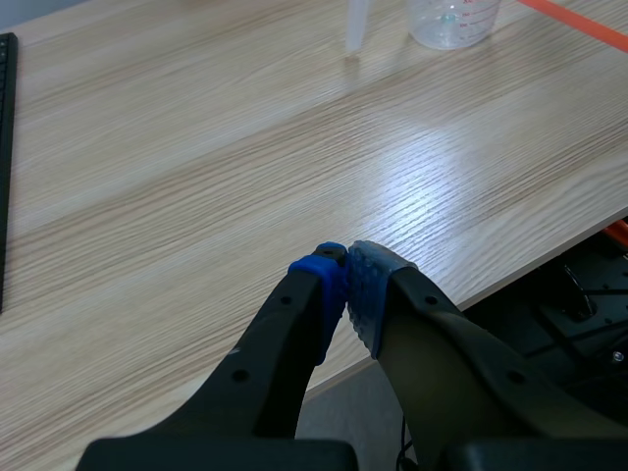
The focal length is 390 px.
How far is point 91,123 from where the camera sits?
35.7 cm

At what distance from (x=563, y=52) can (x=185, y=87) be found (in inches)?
13.31

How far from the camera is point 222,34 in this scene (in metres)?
0.416

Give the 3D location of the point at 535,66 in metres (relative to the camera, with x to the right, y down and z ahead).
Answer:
(0.182, -0.148, 0.318)

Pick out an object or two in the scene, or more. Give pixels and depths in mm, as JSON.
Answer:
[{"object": "empty cup", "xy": [453, 18], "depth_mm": 316}]

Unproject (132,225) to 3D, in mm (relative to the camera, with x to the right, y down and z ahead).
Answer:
(-134, -13, 279)

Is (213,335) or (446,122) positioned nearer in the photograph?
(213,335)

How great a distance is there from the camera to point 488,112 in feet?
0.971

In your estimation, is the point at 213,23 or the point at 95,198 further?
the point at 213,23

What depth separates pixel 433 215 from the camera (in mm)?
250

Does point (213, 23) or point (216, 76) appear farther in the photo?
point (213, 23)

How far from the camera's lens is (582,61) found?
0.314m

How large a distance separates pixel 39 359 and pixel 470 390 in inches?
10.05

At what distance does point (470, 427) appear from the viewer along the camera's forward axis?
70 millimetres

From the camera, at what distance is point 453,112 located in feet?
0.987

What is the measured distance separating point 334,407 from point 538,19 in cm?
77.9

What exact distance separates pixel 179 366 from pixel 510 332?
0.356m

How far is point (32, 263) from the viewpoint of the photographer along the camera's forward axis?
0.890 ft
